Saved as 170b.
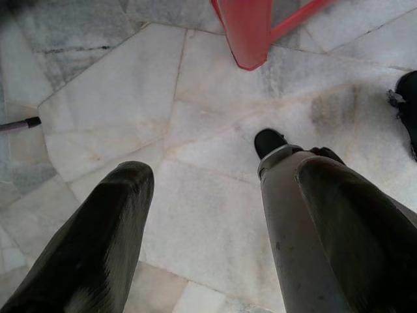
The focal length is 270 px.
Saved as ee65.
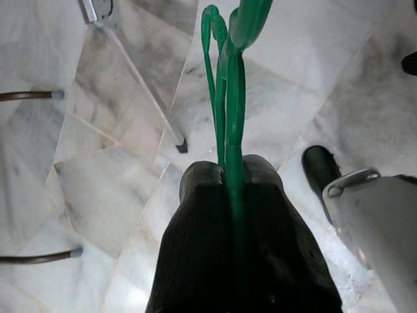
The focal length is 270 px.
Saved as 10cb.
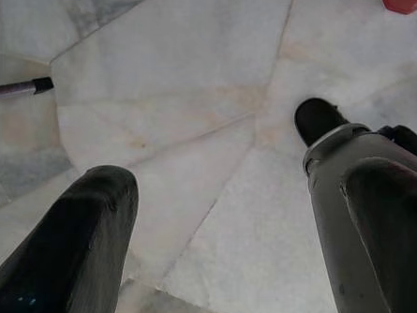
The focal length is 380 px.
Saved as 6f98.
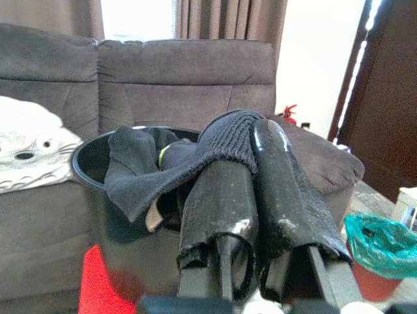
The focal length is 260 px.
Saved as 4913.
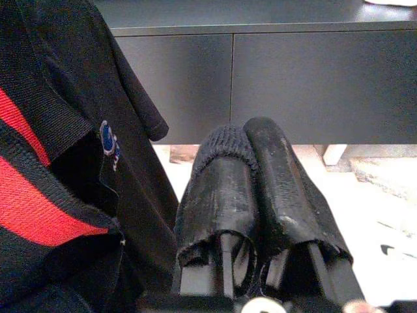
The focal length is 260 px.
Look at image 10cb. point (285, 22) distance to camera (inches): 22.9
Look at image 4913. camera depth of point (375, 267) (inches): 28.4
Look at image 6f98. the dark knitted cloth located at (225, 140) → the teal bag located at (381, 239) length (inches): 50.4
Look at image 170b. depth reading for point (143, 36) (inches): 24.5
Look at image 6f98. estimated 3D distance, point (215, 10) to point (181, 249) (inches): 56.6
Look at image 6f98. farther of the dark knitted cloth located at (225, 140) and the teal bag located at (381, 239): teal bag
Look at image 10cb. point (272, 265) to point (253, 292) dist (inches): 2.4
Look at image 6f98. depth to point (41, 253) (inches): 27.2
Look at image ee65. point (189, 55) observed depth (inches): 25.4
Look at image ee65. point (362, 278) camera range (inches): 22.8
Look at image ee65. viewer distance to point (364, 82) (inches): 22.3
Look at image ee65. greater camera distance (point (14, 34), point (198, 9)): point (14, 34)
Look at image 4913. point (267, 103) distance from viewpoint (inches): 24.5
